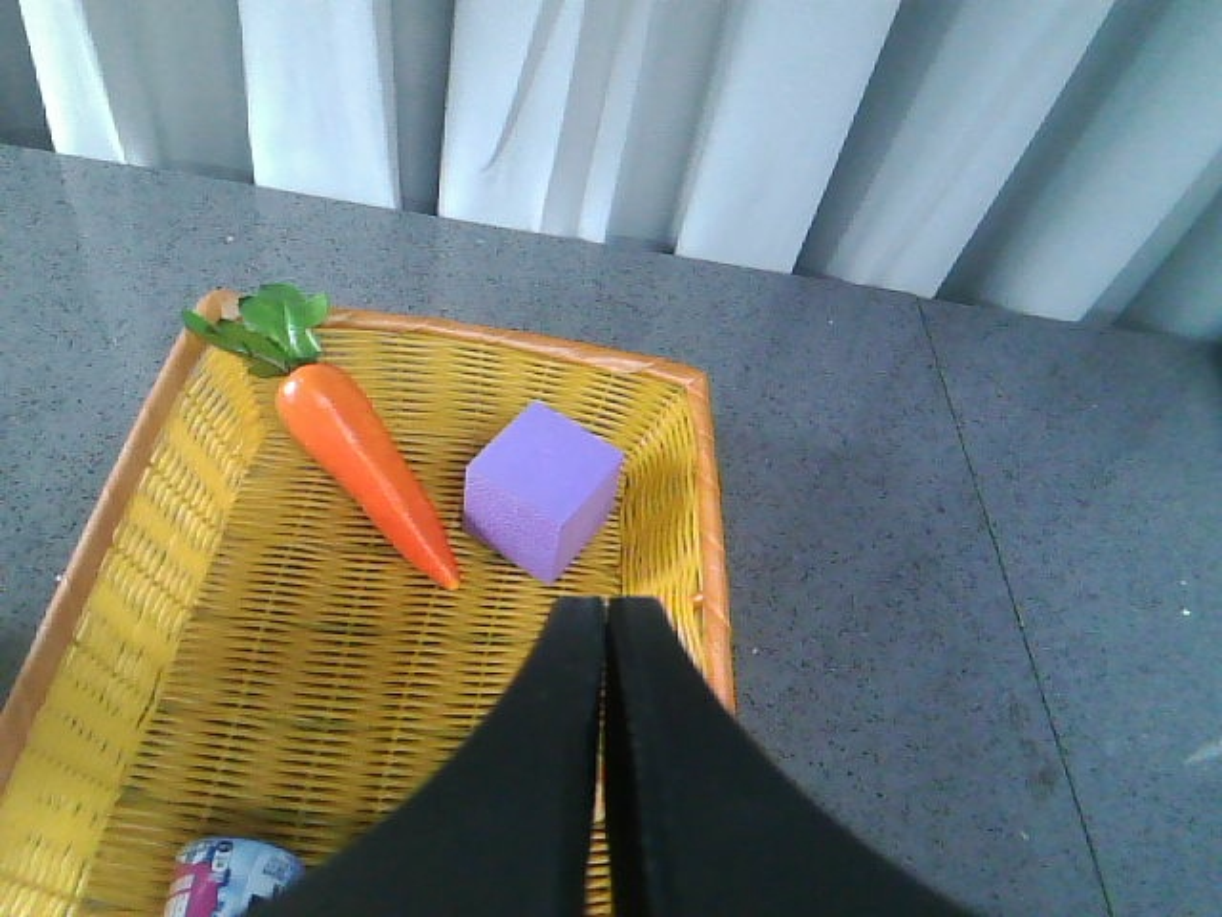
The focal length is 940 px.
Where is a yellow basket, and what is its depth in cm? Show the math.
Location: (243, 669)
Edge pixels: (40, 628), (723, 576)
Size in pixels = sqrt((723 - 40)^2 + (628 - 576)^2) = 685 px
Actual size: about 29.5 cm
Distance from the camera = focal length * actual size / size in pixels = 940 * 29.5 / 685 = 40.5 cm
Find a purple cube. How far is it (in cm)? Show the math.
Location: (541, 482)
Edge pixels: (498, 549), (581, 428)
Size in pixels = sqrt((581 - 498)^2 + (549 - 428)^2) = 147 px
Actual size: about 7.8 cm
Distance from the camera = focal length * actual size / size in pixels = 940 * 7.8 / 147 = 49.9 cm
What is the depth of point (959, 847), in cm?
47.4
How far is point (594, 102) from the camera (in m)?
0.634
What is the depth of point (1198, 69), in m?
0.613
